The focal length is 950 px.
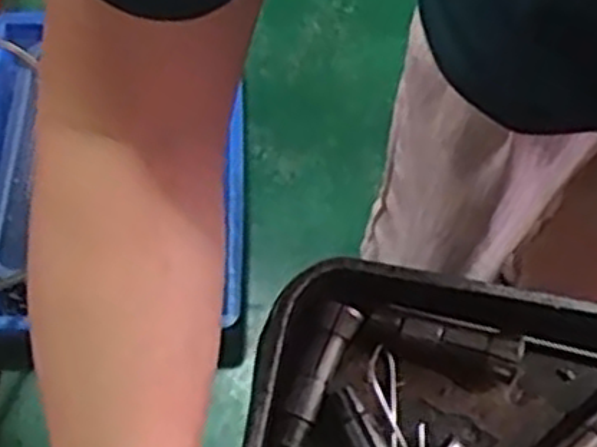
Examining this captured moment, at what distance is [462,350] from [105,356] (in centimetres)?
21.4

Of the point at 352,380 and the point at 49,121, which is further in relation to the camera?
the point at 352,380

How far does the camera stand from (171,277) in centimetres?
32.5

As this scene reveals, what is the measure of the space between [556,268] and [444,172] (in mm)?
298

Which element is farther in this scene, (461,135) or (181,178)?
(461,135)

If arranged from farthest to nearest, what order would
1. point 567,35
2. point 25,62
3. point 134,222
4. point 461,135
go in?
point 25,62
point 461,135
point 567,35
point 134,222

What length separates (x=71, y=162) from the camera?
0.317 m

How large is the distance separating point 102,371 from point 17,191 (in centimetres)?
84.1

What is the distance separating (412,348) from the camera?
0.476 m

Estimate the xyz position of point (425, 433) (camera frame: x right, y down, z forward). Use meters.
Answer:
(0.061, 0.102, 0.461)

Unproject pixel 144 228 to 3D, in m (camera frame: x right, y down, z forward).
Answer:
(-0.053, 0.002, 0.321)

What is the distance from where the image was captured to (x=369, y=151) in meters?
1.293

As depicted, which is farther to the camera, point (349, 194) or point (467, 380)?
point (349, 194)

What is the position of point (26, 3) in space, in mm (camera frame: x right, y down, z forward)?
(-374, -303, 1285)

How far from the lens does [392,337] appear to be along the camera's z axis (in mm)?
476

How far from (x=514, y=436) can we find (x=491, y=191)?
7.06 inches

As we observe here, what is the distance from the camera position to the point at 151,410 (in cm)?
31.4

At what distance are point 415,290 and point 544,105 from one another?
11.7 centimetres

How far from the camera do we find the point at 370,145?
129.3cm

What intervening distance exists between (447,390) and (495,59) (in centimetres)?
17.0

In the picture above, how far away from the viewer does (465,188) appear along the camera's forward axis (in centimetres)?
62.1

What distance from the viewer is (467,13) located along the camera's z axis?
0.506 meters

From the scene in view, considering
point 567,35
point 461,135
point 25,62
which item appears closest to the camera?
point 567,35
